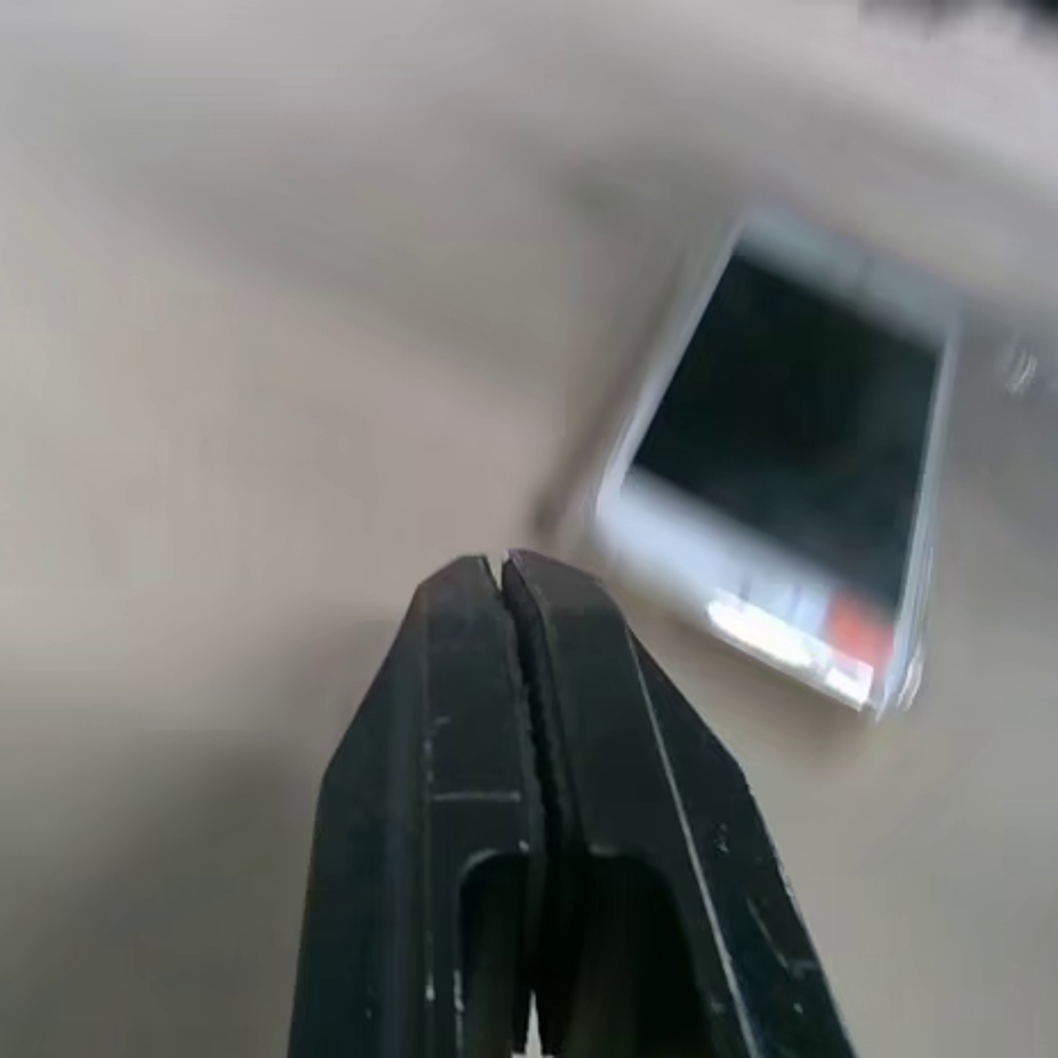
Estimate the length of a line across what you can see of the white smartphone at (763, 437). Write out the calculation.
True span ≈ 5.6 cm
Edges: (644, 391), (934, 505)
Span in the image = sqrt((934 - 644)^2 + (505 - 391)^2) = 312 px
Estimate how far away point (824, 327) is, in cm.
18.5
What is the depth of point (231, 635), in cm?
10.1
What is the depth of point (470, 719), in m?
0.065
